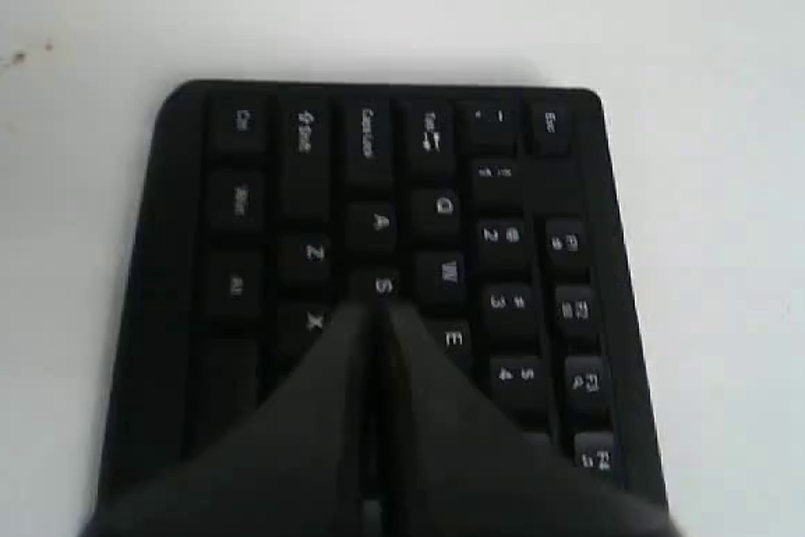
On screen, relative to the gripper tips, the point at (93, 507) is lower.
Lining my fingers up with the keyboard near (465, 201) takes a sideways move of 0.029m right.
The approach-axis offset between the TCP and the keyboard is 0.089m.
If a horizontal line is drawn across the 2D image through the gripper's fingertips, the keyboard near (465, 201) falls above it.
